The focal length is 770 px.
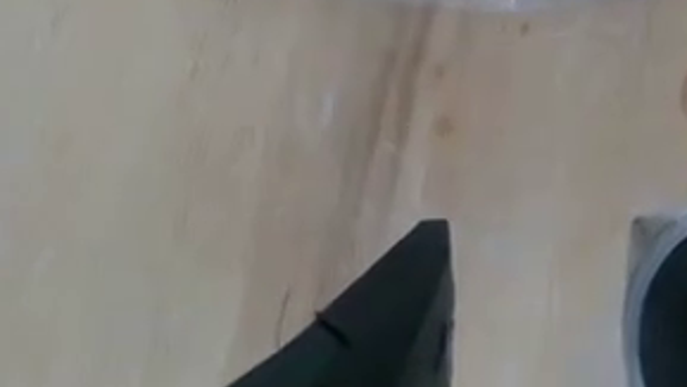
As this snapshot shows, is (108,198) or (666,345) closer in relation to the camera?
(666,345)

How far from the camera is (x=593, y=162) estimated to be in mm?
234

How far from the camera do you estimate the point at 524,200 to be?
0.231 m

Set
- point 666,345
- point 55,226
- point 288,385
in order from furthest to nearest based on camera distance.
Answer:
point 55,226
point 666,345
point 288,385

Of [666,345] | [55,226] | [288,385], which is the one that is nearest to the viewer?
[288,385]

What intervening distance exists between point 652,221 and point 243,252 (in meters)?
0.125

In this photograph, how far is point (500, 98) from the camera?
23.1 cm

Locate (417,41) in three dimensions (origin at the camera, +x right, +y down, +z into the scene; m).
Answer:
(0.022, -0.046, 0.229)

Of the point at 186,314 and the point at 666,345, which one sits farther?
the point at 186,314

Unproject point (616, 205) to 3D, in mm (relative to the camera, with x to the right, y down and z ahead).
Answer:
(86, 4, 234)

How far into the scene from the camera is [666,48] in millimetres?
238

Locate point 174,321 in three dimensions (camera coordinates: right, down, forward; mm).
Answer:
(-43, 34, 220)

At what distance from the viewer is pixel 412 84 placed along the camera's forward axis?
0.228 m

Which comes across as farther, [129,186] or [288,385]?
[129,186]

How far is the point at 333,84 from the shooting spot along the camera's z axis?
0.226m

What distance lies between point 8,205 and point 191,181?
0.045 metres

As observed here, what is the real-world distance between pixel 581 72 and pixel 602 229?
50 mm

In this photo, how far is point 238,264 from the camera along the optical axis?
22.2 centimetres

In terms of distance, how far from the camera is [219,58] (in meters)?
0.223

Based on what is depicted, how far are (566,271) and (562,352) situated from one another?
24 millimetres

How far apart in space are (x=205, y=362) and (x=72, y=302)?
37mm

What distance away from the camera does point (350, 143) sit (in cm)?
22.6

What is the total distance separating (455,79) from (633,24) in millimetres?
64
